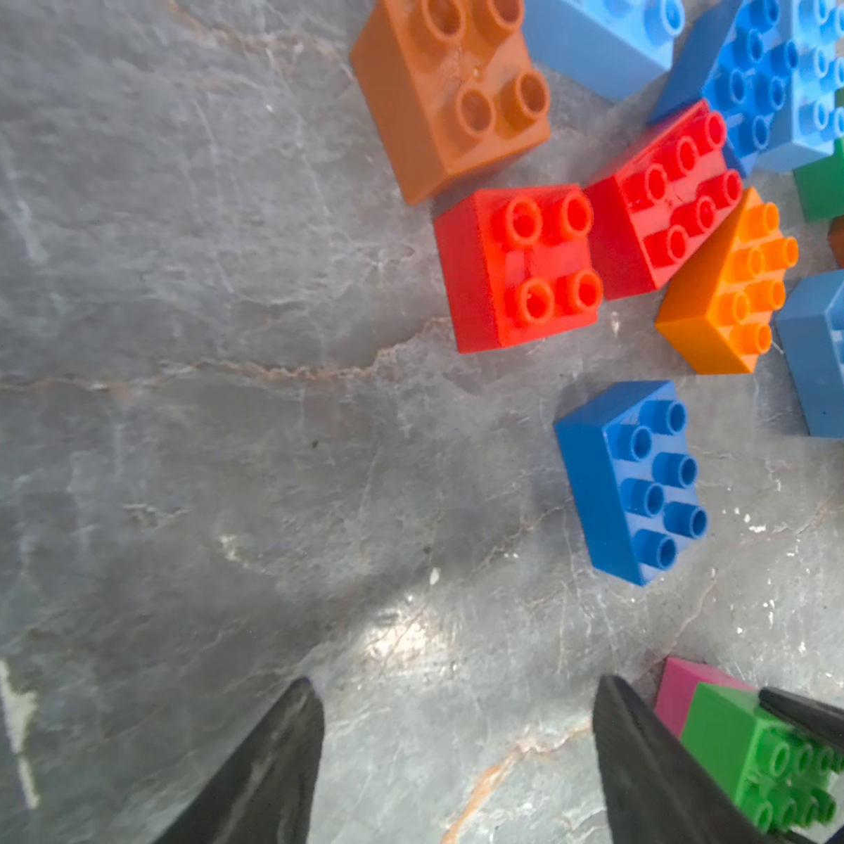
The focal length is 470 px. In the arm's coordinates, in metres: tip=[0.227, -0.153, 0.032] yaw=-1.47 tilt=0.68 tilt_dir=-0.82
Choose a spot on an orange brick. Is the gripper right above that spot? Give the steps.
Orange brick: at (453, 86)
Going straight down, the gripper lands at: (399, 639)
Offset right in the picture ≈ 0.005 m
Offset up in the picture ≈ 0.114 m
Picture right, in the arm's axes = (cos(yaw), sin(yaw)) = (cos(-1.47), sin(-1.47)) = (0.101, -0.995)
Picture up, in the arm's axes = (-sin(yaw), cos(yaw)) = (0.995, 0.101)
Move = offset right * picture right + offset up * picture up = 0.005 * (0.101, -0.995) + 0.114 * (0.995, 0.101) = (0.114, 0.007) m
New position = tip + move = (0.227, -0.153) + (0.114, 0.007) = (0.341, -0.146) m
Length of the move = sqrt(0.114^2 + 0.007^2) = 0.114 m
Lined up (within 0.02 m)? 0.114 >= 0.02, so no
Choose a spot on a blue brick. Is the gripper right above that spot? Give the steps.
Blue brick: at (631, 464)
Going straight down, the gripper lands at: (399, 639)
Offset right in the picture ≈ 0.062 m
Offset up in the picture ≈ 0.037 m
Picture right, in the arm's axes = (cos(yaw), sin(yaw)) = (cos(-1.47), sin(-1.47)) = (0.101, -0.995)
Picture up, in the arm's axes = (-sin(yaw), cos(yaw)) = (0.995, 0.101)
Move = offset right * picture right + offset up * picture up = 0.062 * (0.101, -0.995) + 0.037 * (0.995, 0.101) = (0.043, -0.058) m
New position = tip + move = (0.227, -0.153) + (0.043, -0.058) = (0.270, -0.211) m
Length of the move = sqrt(0.043^2 + (-0.058)^2) = 0.072 m
Lined up (within 0.02 m)? 0.072 >= 0.02, so no
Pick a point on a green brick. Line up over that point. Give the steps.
Green brick: at (837, 183)
Going straight down, the gripper lands at: (399, 639)
Offset right in the picture ≈ 0.196 m
Offset up in the picture ≈ 0.136 m
Picture right, in the arm's axes = (cos(yaw), sin(yaw)) = (cos(-1.47), sin(-1.47)) = (0.101, -0.995)
Picture up, in the arm's axes = (-sin(yaw), cos(yaw)) = (0.995, 0.101)
Move = offset right * picture right + offset up * picture up = 0.196 * (0.101, -0.995) + 0.136 * (0.995, 0.101) = (0.155, -0.181) m
New position = tip + move = (0.227, -0.153) + (0.155, -0.181) = (0.382, -0.334) m
Length of the move = sqrt(0.155^2 + (-0.181)^2) = 0.238 m
Lined up before the move (within 0.02 m)? 0.238 >= 0.02, so no
